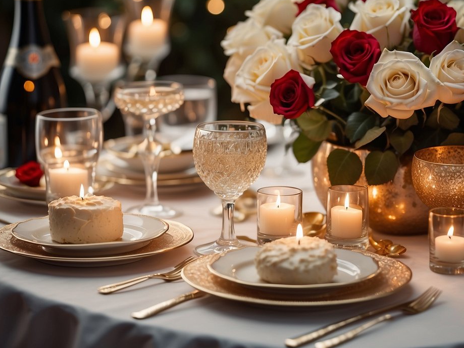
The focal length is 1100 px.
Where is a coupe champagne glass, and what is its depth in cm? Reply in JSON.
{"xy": [149, 147], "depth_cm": 149.0}
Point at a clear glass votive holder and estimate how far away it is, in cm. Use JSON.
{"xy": [68, 149], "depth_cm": 147.3}
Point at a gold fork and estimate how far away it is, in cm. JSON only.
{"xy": [358, 330], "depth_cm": 110.5}
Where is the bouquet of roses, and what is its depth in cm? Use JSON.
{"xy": [388, 66], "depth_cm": 127.5}
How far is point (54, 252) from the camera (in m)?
1.27
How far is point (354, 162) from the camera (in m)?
1.36
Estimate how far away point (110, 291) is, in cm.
119.8
